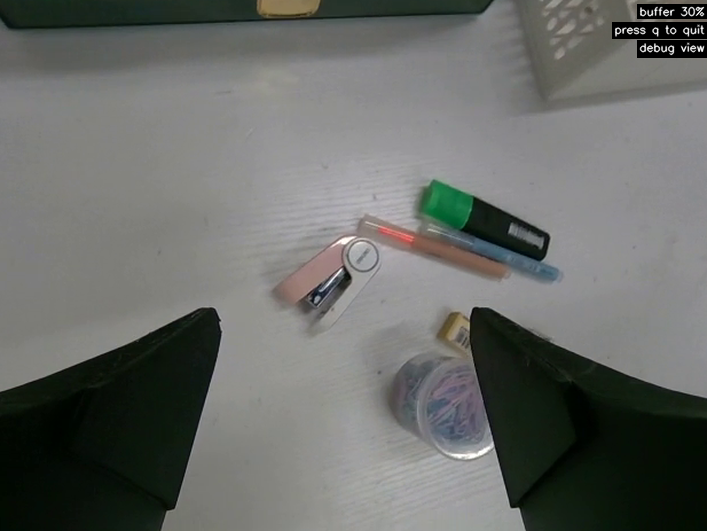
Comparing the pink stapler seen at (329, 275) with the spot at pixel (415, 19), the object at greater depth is the spot at pixel (415, 19).
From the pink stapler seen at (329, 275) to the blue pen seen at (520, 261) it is 15.0 centimetres.
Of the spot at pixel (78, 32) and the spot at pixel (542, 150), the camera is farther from the spot at pixel (542, 150).
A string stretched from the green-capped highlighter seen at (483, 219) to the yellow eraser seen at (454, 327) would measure 8.1 centimetres.
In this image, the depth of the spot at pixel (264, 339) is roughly 29.0 centimetres.
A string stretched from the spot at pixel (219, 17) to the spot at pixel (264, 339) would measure 21.4 centimetres.
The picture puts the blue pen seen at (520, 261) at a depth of 33.5 centimetres.
